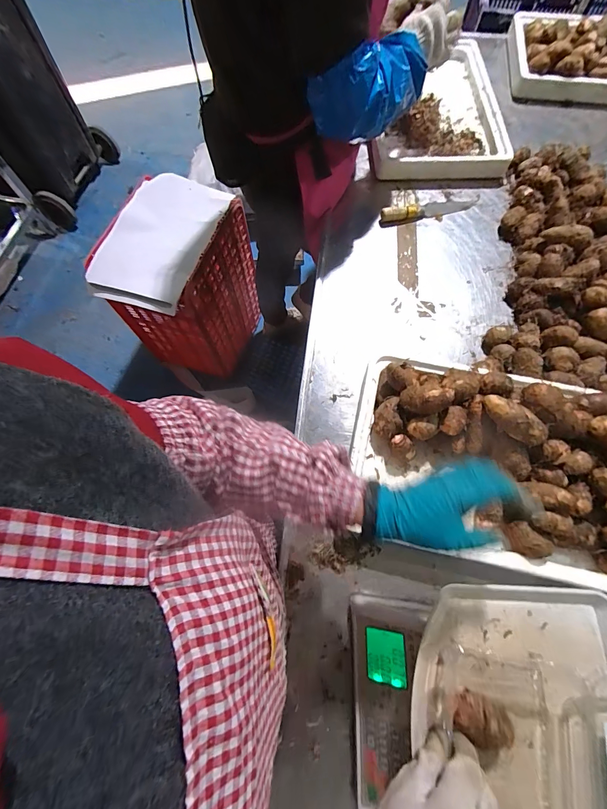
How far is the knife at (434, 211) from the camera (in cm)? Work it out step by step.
Opposite edges: (379, 218), (476, 204)
Actual size parallel to the image plane: about 21.2 cm
Size in pixels = sqrt((476 - 379)^2 + (218 - 204)^2) = 98 px
Focal length: about 340 px
Depth = focal length * actual size / size in pixels = 340 * 21.2 / 98 = 73.6 cm
